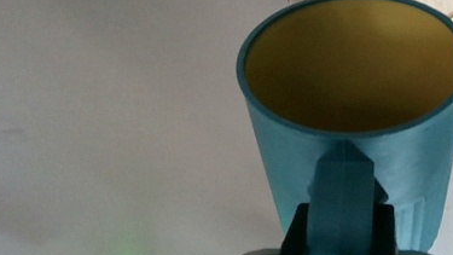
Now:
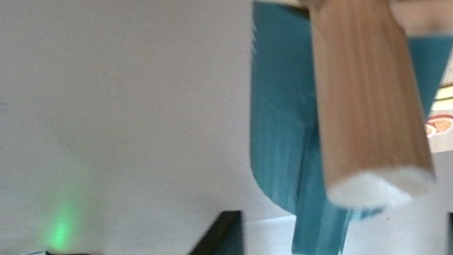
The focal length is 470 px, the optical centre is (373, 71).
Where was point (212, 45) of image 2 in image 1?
[203, 15]
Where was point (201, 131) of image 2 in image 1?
[222, 127]
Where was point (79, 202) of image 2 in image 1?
[127, 241]
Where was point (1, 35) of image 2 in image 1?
out of view
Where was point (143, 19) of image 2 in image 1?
out of view
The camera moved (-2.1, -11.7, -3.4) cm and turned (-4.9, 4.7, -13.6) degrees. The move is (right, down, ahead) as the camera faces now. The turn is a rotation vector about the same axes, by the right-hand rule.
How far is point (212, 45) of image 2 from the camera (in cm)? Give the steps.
Match in image 1: (203, 15)
Lens distortion: small
Corrected for the turn = (203, 15) rotated by (4.9, -4.7, 13.6) degrees = (179, -74)
Disparity in y = -74 - 45 = -119 px
Pixels from centre = -74 - 71 = -145 px
Depth = (focal length * move down - pixels from centre * move ahead) / disparity = (470 * (-11.7) - (-145) * (-3.4)) / (-119) = (-5499 - 493) / (-119) = -5992 / (-119) = 50.4 cm
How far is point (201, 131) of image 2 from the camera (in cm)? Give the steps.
Match in image 1: (222, 127)
Lens distortion: small
Corrected for the turn = (222, 127) rotated by (4.9, -4.7, 13.6) degrees = (175, 45)
Disparity in y = 45 - 131 = -86 px
Pixels from centre = 45 - 71 = -26 px
Depth = (focal length * move down - pixels from centre * move ahead) / disparity = (470 * (-11.7) - (-26) * (-3.4)) / (-86) = (-5499 - 88.4) / (-86) = -5587.4 / (-86) = 65.0 cm
